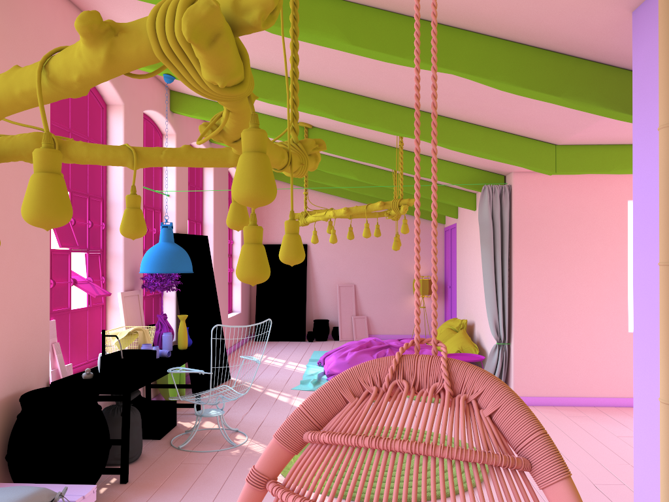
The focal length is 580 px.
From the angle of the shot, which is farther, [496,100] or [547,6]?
[496,100]

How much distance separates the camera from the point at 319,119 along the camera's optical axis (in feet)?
23.7

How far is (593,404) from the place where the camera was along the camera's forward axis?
7205 millimetres

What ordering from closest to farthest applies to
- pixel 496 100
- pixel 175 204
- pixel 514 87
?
pixel 514 87 → pixel 496 100 → pixel 175 204

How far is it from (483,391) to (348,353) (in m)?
8.00

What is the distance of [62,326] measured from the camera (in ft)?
17.9

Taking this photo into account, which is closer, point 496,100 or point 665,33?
point 665,33

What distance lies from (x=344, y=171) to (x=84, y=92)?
8.51 metres

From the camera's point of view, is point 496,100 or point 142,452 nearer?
point 496,100

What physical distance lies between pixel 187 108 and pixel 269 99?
2.52m

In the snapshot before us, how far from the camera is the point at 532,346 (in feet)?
23.8

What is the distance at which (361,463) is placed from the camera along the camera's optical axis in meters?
1.11

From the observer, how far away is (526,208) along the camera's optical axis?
23.9 ft

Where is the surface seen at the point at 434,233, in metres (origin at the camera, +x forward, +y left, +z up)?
(1.28, -0.22, 0.05)

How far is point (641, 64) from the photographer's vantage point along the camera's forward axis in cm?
284

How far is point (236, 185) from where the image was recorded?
126 cm

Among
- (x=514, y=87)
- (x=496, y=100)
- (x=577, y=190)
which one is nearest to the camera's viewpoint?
(x=514, y=87)

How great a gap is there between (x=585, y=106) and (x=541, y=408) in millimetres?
4558

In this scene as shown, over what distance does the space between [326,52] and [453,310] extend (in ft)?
27.4

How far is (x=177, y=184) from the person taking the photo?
815 cm

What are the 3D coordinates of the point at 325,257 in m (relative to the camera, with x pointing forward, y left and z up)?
(13.43, 0.20, 0.01)

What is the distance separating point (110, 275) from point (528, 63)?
4782 millimetres

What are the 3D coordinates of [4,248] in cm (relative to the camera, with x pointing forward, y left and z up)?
(422, 240, 7)
